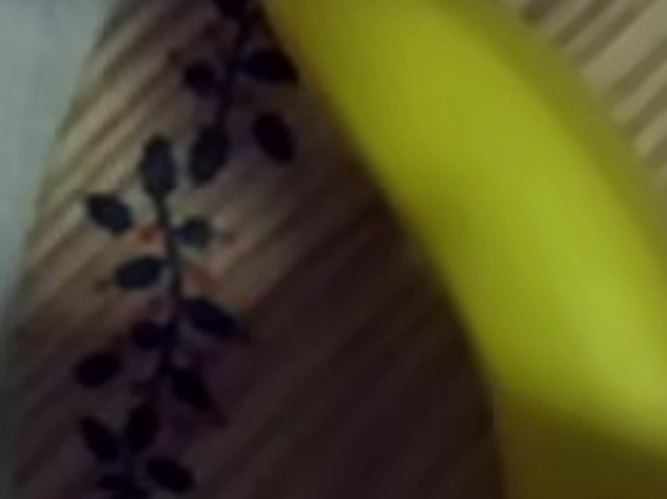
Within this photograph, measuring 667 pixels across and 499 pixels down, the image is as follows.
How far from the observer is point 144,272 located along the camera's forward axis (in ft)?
0.612

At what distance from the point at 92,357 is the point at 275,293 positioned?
33mm

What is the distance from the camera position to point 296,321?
18.5 centimetres

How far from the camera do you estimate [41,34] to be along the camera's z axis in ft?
0.650

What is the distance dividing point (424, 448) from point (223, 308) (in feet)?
0.127

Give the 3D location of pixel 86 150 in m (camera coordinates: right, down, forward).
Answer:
(-0.040, -0.015, 0.185)

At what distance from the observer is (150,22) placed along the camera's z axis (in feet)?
0.597

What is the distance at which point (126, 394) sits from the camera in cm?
19.0

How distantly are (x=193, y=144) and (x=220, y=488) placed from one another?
0.183 ft

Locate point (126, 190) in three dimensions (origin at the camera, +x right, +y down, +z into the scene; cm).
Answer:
(-3.3, -0.9, 18.5)

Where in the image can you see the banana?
(525, 244)

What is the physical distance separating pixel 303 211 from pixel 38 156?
0.051m

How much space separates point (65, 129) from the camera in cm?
18.5

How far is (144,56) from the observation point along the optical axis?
183mm

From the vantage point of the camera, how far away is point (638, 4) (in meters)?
0.176
